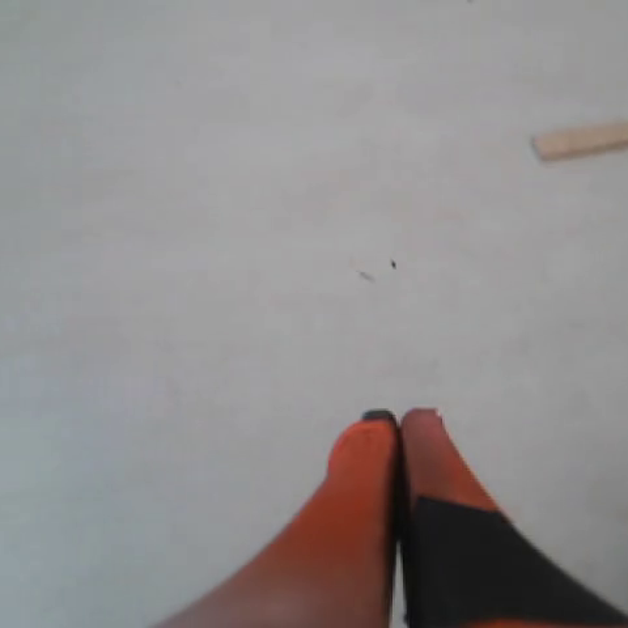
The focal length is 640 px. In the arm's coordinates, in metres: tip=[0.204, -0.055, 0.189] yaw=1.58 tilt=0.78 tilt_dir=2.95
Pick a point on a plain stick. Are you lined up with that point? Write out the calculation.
Plain stick: at (610, 138)
Where the gripper would land if lowered straight down: (314, 517)
Offset right in the image ≈ 0.182 m
Offset up in the image ≈ 0.240 m
Image right, in the arm's axes = (cos(yaw), sin(yaw)) = (cos(1.58), sin(1.58)) = (-0.009, 1.000)
Image up, in the arm's axes = (-sin(yaw), cos(yaw)) = (-1.000, -0.009)
Move = offset right * image right + offset up * image up = 0.182 * (-0.009, 1.000) + 0.240 * (-1.000, -0.009) = (-0.242, 0.180) m
Target = tip + move = (0.204, -0.055) + (-0.242, 0.180) = (-0.038, 0.125) m
Distance to move = sqrt((-0.242)^2 + 0.180^2) = 0.302 m
Lined up (within 0.02 m)? 0.302 >= 0.02, so no
